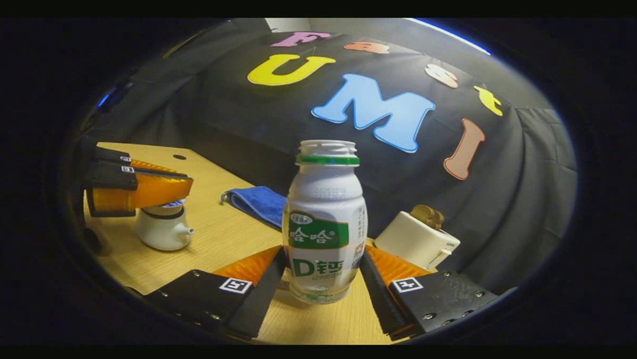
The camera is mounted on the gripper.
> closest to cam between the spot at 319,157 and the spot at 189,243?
The spot at 319,157.
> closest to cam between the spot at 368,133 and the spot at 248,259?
The spot at 248,259.
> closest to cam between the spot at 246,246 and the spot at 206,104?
The spot at 246,246.
